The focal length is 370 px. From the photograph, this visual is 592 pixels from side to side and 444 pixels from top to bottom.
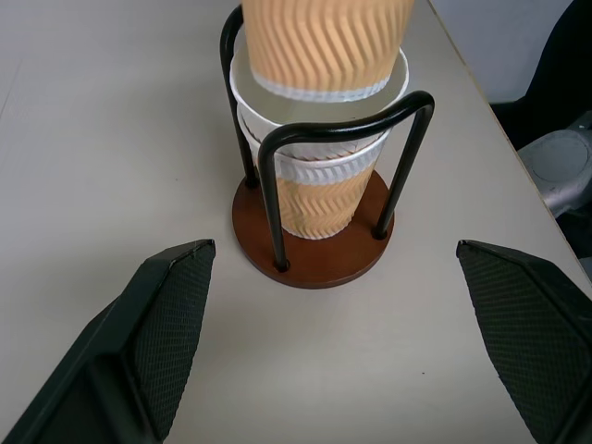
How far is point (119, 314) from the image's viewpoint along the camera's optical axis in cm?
6.5

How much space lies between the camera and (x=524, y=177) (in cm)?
24.7

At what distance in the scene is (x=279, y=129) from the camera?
11.8cm

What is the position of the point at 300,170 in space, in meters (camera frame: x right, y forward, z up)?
(0.002, 0.150, 0.022)

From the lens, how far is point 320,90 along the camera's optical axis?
0.124 m

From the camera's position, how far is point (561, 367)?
0.064 metres

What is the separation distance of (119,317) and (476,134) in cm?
27.3

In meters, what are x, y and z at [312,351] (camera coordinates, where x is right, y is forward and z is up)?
(0.009, 0.191, -0.068)

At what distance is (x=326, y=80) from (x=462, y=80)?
0.225 metres

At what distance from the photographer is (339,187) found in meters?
0.163

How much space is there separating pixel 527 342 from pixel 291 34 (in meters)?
0.101

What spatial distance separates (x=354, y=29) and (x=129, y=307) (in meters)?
0.096

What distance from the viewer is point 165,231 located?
225 millimetres

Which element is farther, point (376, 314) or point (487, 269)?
point (376, 314)

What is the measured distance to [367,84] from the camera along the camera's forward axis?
0.127 meters

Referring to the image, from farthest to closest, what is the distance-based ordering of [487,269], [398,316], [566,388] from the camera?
[398,316], [487,269], [566,388]

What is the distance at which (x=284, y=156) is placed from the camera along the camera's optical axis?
0.473 feet

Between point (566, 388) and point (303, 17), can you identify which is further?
point (303, 17)

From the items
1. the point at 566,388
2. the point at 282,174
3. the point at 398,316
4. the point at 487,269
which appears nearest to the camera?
the point at 566,388

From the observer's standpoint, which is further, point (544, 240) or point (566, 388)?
point (544, 240)

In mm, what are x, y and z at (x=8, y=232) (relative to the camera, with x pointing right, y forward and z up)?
(-183, 230, -6)

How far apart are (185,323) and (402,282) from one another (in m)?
0.154
